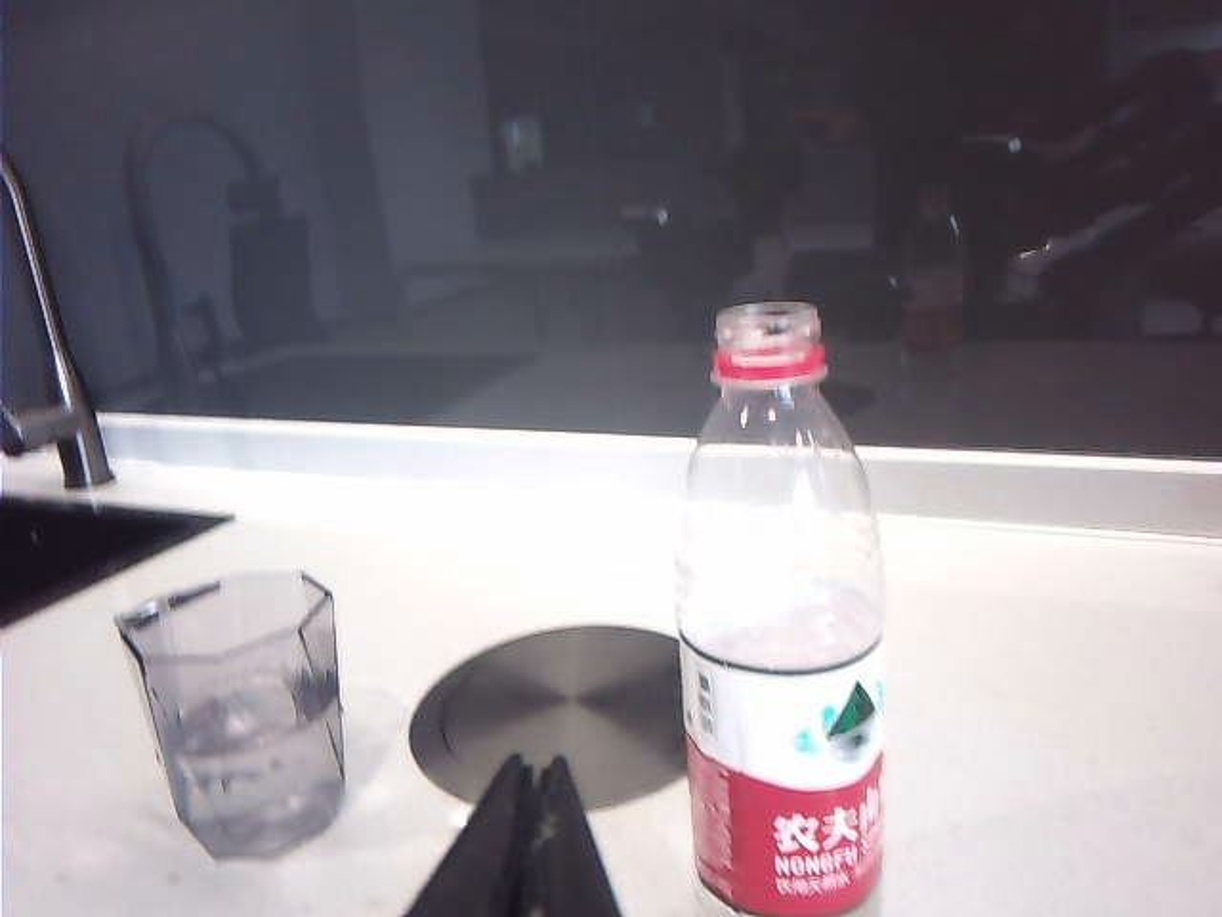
Work out how long the mug is. [m]

~0.120 meters

Measure the bottle at pixel (783, 633) to the mug at pixel (239, 709), straight line. [m]

~0.220 meters

